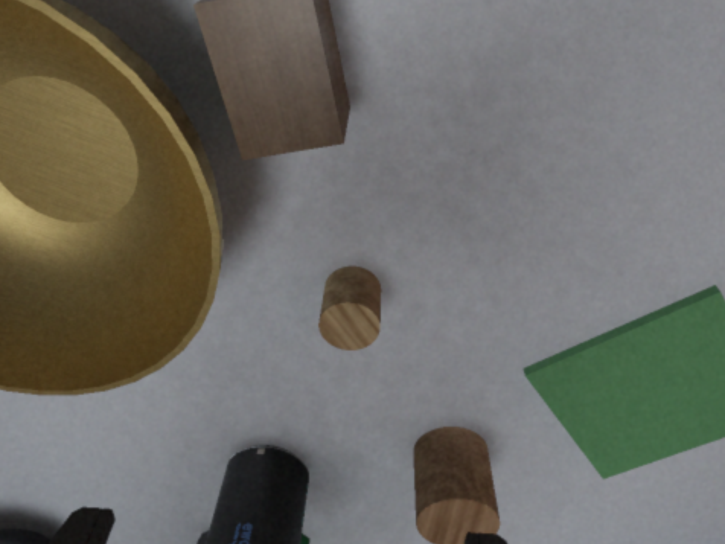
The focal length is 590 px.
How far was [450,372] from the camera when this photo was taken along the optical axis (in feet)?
1.083

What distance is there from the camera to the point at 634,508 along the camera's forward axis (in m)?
0.391

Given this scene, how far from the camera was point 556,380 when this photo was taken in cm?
32.2

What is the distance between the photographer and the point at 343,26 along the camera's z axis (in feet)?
0.746

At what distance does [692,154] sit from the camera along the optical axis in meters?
0.252

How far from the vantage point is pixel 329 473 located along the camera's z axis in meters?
0.385

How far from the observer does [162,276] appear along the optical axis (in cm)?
27.1

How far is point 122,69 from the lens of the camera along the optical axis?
176 millimetres

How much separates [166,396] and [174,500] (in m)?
0.101

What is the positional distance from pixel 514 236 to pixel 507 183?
0.028m

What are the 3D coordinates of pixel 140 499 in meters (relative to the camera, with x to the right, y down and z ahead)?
(-0.152, 0.156, 0.410)

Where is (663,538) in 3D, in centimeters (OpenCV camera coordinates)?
(20.1, 17.8, 40.8)

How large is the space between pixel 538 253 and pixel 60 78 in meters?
0.226

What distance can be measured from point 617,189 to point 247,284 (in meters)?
0.182
